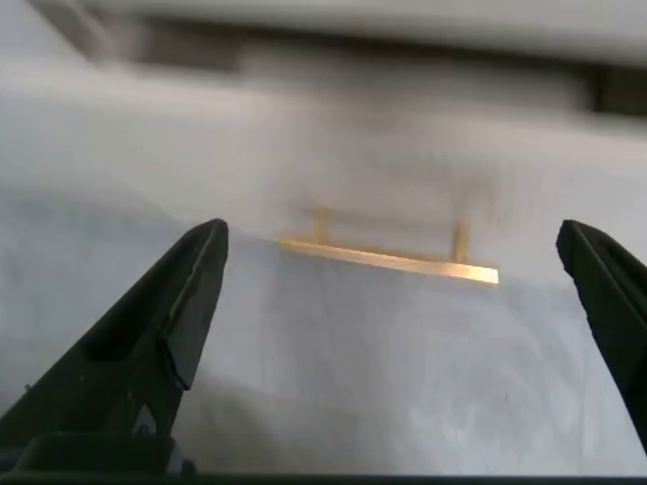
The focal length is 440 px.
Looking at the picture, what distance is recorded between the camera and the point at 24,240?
866 millimetres

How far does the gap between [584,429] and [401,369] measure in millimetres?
284

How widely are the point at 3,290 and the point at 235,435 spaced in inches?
20.00

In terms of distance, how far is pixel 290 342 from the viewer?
0.718m

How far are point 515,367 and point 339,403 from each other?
0.913 feet

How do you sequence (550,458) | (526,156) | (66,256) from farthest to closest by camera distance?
1. (66,256)
2. (550,458)
3. (526,156)

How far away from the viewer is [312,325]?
0.721m

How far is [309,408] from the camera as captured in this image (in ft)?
2.262

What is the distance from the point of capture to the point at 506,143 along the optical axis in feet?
0.666

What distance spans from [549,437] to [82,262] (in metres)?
0.831

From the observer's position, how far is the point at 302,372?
70.3 centimetres

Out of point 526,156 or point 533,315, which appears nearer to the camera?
point 526,156

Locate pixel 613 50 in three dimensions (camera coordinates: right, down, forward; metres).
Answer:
(0.105, -0.069, 0.150)

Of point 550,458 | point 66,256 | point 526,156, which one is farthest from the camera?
point 66,256

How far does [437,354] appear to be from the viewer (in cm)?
67.8

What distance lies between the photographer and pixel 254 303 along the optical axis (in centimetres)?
74.8

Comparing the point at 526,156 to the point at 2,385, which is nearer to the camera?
the point at 526,156

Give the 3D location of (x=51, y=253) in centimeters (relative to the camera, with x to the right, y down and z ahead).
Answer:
(-49.0, 2.1, 84.8)

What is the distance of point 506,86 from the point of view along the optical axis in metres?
0.182

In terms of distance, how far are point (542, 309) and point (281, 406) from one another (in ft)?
1.434

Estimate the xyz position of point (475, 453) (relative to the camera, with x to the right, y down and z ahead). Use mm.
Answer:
(227, 316, 640)

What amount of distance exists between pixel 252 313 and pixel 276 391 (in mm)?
131
